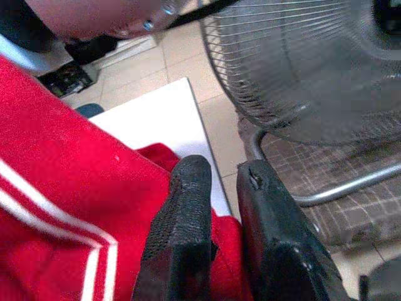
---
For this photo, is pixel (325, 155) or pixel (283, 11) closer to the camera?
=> Pixel (283, 11)
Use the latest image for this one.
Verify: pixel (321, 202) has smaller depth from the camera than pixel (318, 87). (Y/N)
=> N
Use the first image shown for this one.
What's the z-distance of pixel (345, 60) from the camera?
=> Roughly 337mm
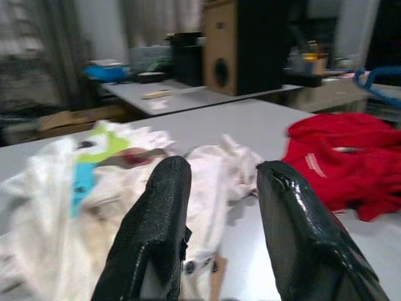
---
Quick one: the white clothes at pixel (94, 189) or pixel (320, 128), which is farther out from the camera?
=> Pixel (320, 128)
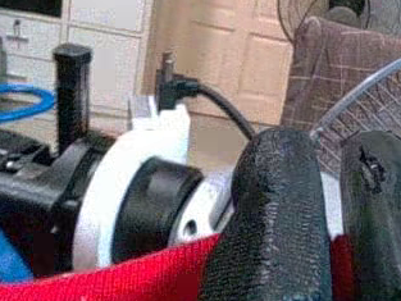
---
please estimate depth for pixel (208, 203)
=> Roughly 192mm
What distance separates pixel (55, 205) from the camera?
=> Roughly 189mm
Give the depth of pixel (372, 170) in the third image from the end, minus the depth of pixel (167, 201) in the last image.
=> 282mm
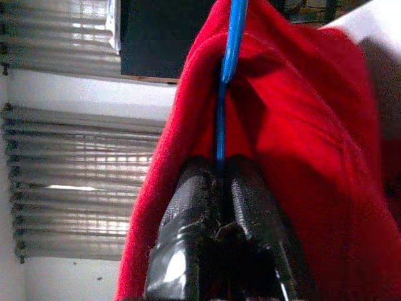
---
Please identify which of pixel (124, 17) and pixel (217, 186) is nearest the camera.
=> Pixel (217, 186)
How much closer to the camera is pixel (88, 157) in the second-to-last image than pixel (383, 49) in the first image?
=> 118mm
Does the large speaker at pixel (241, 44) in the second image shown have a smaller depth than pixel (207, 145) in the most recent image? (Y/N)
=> N
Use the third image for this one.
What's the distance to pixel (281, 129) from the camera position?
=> Roughly 90mm
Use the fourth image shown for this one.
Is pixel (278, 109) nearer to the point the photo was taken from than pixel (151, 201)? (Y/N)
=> N
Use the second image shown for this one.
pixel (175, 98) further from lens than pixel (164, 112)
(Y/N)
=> Y
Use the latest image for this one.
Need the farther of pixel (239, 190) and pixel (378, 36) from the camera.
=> Pixel (378, 36)
